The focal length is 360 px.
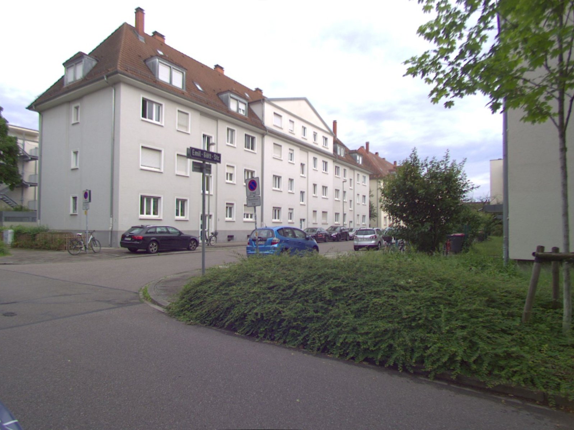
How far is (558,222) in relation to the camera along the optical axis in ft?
32.6

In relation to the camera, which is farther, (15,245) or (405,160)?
(15,245)

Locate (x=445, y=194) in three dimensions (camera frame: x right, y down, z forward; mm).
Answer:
(5571, -691, 12972)

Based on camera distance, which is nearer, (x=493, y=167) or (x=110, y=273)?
(x=110, y=273)

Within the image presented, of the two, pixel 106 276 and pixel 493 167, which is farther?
pixel 493 167

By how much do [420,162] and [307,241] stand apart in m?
5.51

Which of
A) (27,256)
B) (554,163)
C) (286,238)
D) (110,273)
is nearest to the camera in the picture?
(554,163)

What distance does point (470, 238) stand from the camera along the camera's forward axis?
20955 mm

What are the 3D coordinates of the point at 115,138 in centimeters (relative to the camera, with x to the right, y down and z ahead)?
(-1044, -456, 2117)

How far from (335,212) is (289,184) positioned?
40.3ft

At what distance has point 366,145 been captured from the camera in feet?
234

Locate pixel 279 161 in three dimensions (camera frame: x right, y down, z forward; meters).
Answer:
(-0.77, -5.26, 35.80)

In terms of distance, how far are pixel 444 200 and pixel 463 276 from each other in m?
7.52

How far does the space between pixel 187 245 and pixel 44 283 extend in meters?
11.1

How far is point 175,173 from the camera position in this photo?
24.6m

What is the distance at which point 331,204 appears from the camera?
46.4 metres

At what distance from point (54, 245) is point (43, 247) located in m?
1.19

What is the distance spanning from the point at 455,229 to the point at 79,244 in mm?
16786

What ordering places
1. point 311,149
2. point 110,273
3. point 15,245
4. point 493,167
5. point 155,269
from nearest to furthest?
point 110,273
point 155,269
point 15,245
point 311,149
point 493,167

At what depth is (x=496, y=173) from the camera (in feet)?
267

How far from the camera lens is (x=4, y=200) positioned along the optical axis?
3542 centimetres

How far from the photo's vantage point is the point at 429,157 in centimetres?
1318

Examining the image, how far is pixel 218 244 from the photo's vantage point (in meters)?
28.2
